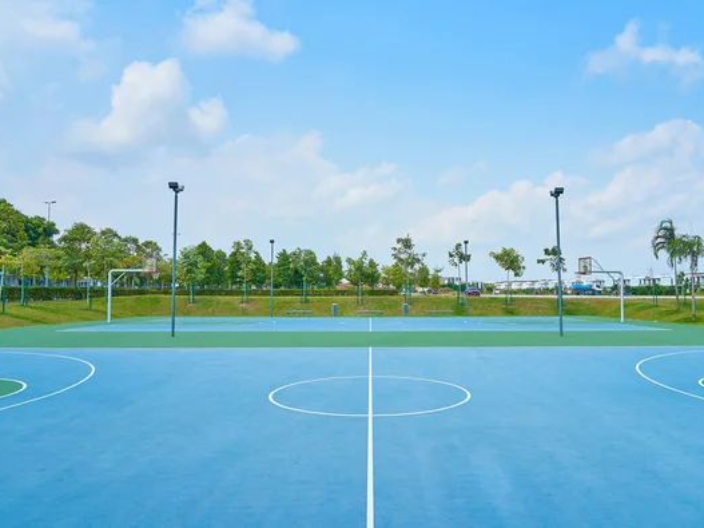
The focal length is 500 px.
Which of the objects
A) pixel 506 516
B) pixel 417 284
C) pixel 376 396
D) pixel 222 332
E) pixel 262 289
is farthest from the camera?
pixel 262 289

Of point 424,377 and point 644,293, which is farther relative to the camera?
point 644,293

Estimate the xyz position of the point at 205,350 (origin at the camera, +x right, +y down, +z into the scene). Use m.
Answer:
(-6.08, 3.59, 20.81)

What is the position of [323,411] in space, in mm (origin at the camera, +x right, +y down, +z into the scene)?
(-583, 3066, 10449)

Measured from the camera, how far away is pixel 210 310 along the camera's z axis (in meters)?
55.1

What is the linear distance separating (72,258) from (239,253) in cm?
1866

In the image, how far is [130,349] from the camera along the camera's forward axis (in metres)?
21.3

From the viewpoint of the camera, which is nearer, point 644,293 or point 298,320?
point 298,320

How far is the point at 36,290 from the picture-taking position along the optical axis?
51.1 m

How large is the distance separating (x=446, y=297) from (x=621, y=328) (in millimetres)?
34928

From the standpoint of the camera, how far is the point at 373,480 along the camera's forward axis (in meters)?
6.72

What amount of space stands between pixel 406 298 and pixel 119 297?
1274 inches

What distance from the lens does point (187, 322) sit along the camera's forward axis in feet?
129

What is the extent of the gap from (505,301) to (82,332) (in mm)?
44408

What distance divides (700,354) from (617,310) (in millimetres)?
34851

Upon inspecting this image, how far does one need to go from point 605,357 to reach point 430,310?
109ft

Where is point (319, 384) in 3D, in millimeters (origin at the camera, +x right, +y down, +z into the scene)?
(-850, 3196, 13314)

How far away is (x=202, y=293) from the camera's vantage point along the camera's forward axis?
66357 millimetres

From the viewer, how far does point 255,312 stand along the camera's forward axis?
54191mm

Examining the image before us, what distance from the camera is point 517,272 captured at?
57.3 meters

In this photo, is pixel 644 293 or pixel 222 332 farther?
pixel 644 293

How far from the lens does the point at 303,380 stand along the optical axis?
45.7 ft

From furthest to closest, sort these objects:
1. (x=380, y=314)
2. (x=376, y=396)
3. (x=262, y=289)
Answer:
(x=262, y=289), (x=380, y=314), (x=376, y=396)
